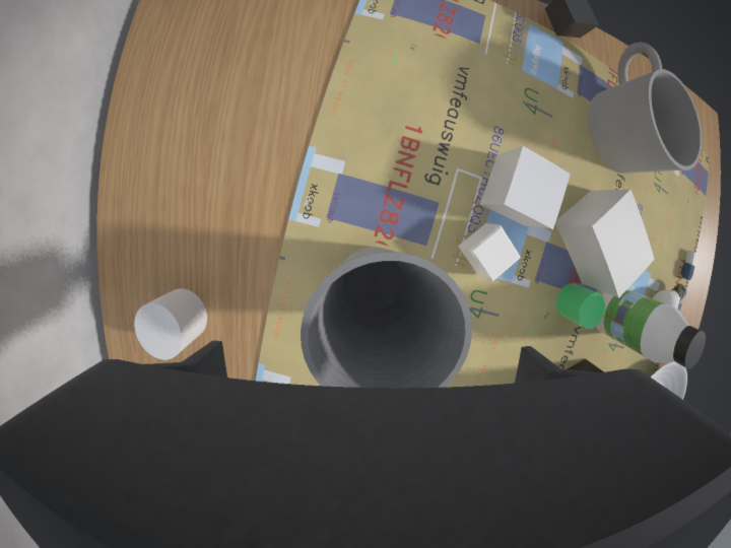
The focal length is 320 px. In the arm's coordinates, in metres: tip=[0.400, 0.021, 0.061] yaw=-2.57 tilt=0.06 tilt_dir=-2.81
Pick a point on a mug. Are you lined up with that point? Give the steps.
Mug: pixel (634, 123)
Going straight down, the gripper lands at: (362, 291)
Gap right in the image ≈ 0.195 m
Gap up in the image ≈ 0.137 m
Image right, in the arm's axes = (cos(yaw), sin(yaw)) = (cos(-2.57), sin(-2.57)) = (-0.841, -0.541)
Image up, in the arm's axes = (-sin(yaw), cos(yaw)) = (0.541, -0.841)
Move = gap right × image right + gap up × image up = 0.195 × (-0.841, -0.541) + 0.137 × (0.541, -0.841) = (-0.090, -0.221) m
Goal = tip + move = (0.400, 0.021) + (-0.090, -0.221) = (0.310, -0.200) m
Distance to move = √((-0.090)² + (-0.221)²) = 0.239 m
Lined up (within 0.02 m)? 0.239 ≥ 0.02, so no
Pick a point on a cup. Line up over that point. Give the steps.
Cup: pixel (386, 324)
Going straight down, the gripper lands at: (362, 291)
Gap right in the image ≈ 0.015 m
Gap up in the image ≈ -0.014 m
Image right, in the arm's axes = (cos(yaw), sin(yaw)) = (cos(-2.57), sin(-2.57)) = (-0.841, -0.541)
Image up, in the arm's axes = (-sin(yaw), cos(yaw)) = (0.541, -0.841)
Move = gap right × image right + gap up × image up = 0.015 × (-0.841, -0.541) + (-0.014) × (0.541, -0.841) = (-0.020, 0.004) m
Goal = tip + move = (0.400, 0.021) + (-0.020, 0.004) = (0.380, 0.025) m
Distance to move = √((-0.020)² + 0.004²) = 0.02040 m
Lined up to begin with (within 0.02 m)? 0.02040 ≥ 0.02, so no
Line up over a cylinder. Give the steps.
Cylinder: pixel (170, 323)
Going straight down, the gripper lands at: (362, 291)
Gap right in the image ≈ -0.134 m
Gap up in the image ≈ -0.015 m
Image right, in the arm's axes = (cos(yaw), sin(yaw)) = (cos(-2.57), sin(-2.57)) = (-0.841, -0.541)
Image up, in the arm's axes = (-sin(yaw), cos(yaw)) = (0.541, -0.841)
Move = gap right × image right + gap up × image up = -0.134 × (-0.841, -0.541) + (-0.015) × (0.541, -0.841) = (0.105, 0.085) m
Goal = tip + move = (0.400, 0.021) + (0.105, 0.085) = (0.505, 0.106) m
Distance to move = √(0.105² + 0.085²) = 0.135 m
Lined up to begin with (within 0.02 m)? 0.135 ≥ 0.02, so no
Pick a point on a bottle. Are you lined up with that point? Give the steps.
Bottle: pixel (652, 329)
Going straight down, the gripper lands at: (362, 291)
Gap right in the image ≈ 0.217 m
Gap up in the image ≈ -0.014 m
Image right, in the arm's axes = (cos(yaw), sin(yaw)) = (cos(-2.57), sin(-2.57)) = (-0.841, -0.541)
Image up, in the arm's axes = (-sin(yaw), cos(yaw)) = (0.541, -0.841)
Move = gap right × image right + gap up × image up = 0.217 × (-0.841, -0.541) + (-0.014) × (0.541, -0.841) = (-0.190, -0.106) m
Goal = tip + move = (0.400, 0.021) + (-0.190, -0.106) = (0.210, -0.085) m
Distance to move = √((-0.190)² + (-0.106)²) = 0.218 m
Lined up (within 0.02 m)? 0.218 ≥ 0.02, so no
